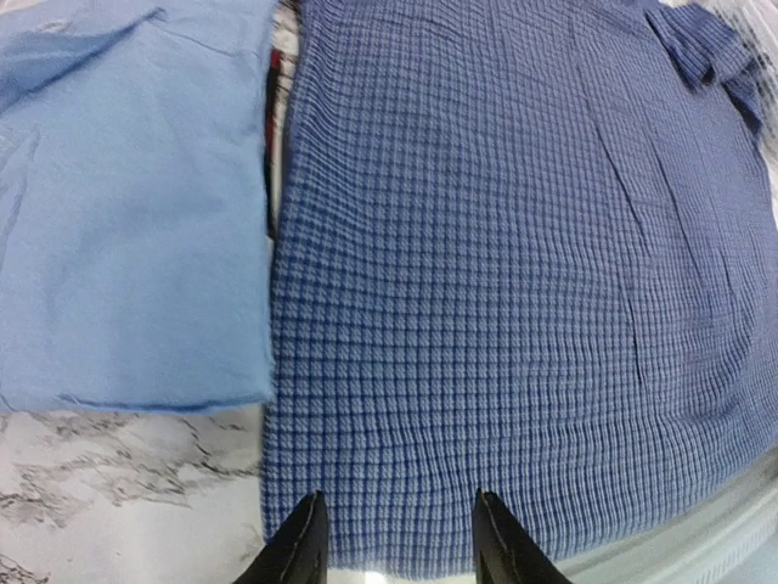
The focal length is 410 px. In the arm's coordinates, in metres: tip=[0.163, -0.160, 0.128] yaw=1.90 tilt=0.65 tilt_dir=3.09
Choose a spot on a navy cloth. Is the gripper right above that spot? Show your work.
Navy cloth: at (525, 273)
Spot straight below the gripper: (346, 444)
Gap right in the image ≈ 0.113 m
Gap up in the image ≈ 0.092 m
Image right, in the arm's axes = (cos(yaw), sin(yaw)) = (cos(1.90), sin(1.90)) = (-0.323, 0.946)
Image up, in the arm's axes = (-sin(yaw), cos(yaw)) = (-0.946, -0.323)
Move = gap right × image right + gap up × image up = 0.113 × (-0.323, 0.946) + 0.092 × (-0.946, -0.323) = (-0.124, 0.077) m
Target = tip + move = (0.163, -0.160) + (-0.124, 0.077) = (0.039, -0.083) m
Length of the move = √((-0.124)² + 0.077²) = 0.146 m
Lined up (within 0.02 m)? 0.146 ≥ 0.02, so no
